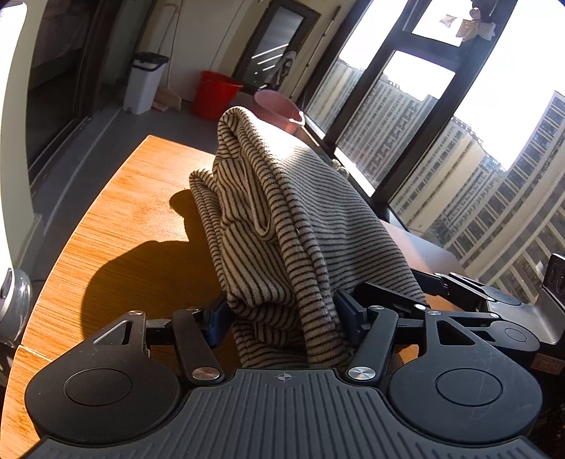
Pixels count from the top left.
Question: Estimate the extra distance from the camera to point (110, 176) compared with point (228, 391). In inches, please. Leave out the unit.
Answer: 33.5

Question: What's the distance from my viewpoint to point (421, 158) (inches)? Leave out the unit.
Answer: 46.3

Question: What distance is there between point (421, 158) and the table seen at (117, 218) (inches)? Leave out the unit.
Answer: 53.4

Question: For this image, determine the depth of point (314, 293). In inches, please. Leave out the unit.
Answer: 4.2

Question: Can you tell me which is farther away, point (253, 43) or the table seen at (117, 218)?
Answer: point (253, 43)

